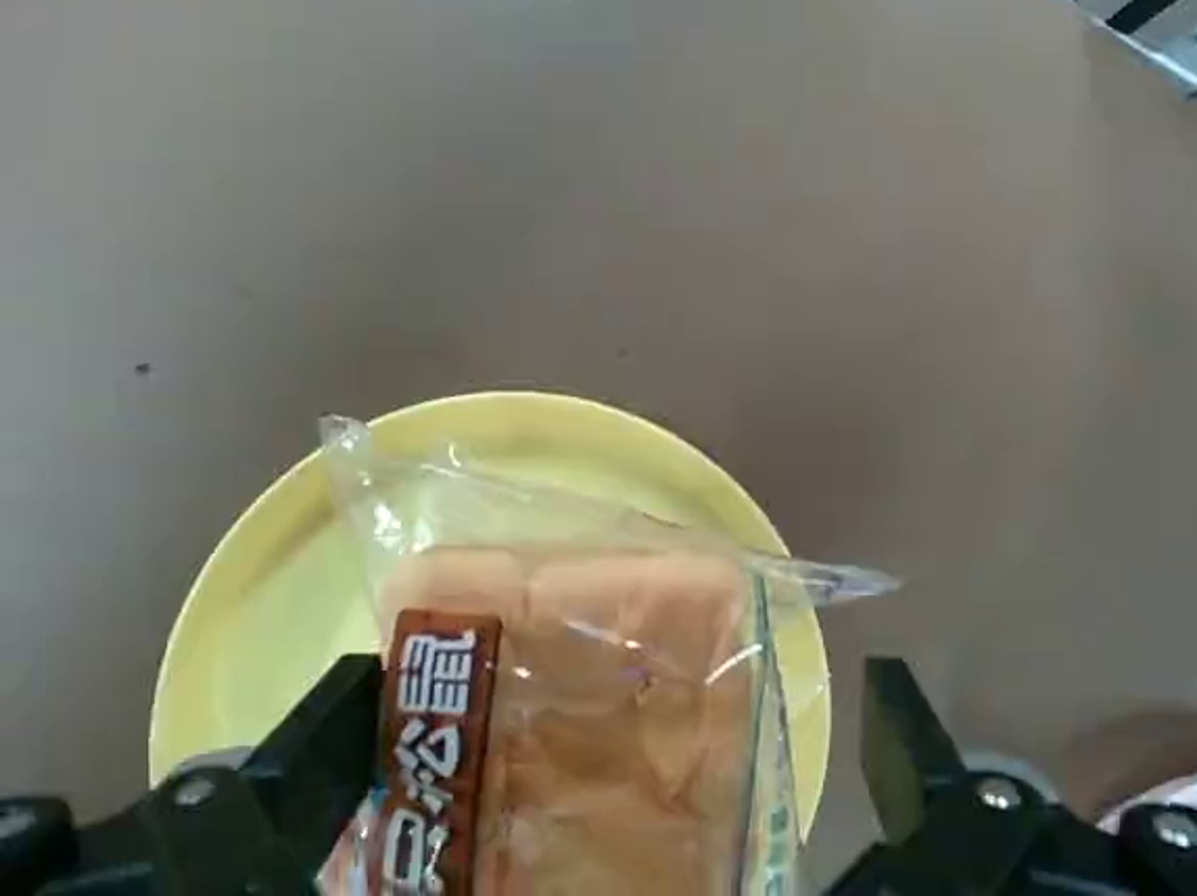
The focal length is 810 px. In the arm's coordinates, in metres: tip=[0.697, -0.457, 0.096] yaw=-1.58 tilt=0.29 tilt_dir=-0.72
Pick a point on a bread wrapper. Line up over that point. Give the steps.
Bread wrapper: at (577, 585)
Spot straight below the gripper: (629, 669)
Gap right in the picture ≈ -0.010 m
Gap up in the picture ≈ 0.018 m
Picture right, in the arm's axes = (cos(yaw), sin(yaw)) = (cos(-1.58), sin(-1.58)) = (-0.009, -1.000)
Picture up, in the arm's axes = (-sin(yaw), cos(yaw)) = (1.000, -0.009)
Move = gap right × picture right + gap up × picture up = -0.010 × (-0.009, -1.000) + 0.018 × (1.000, -0.009) = (0.018, 0.010) m
Goal = tip + move = (0.697, -0.457) + (0.018, 0.010) = (0.715, -0.447) m
Length of the move = √(0.018² + 0.010²) = 0.021 m
Lined up before the move (within 0.02 m)? 0.021 ≥ 0.02, so no
